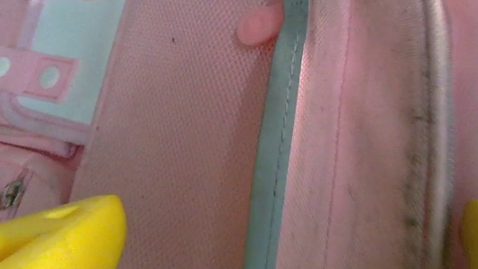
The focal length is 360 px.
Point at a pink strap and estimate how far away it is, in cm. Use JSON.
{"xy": [39, 75], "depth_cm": 18.3}
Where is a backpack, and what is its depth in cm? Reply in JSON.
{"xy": [295, 60], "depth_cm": 11.3}
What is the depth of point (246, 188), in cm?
11.6
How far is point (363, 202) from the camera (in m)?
0.10
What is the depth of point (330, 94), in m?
0.11
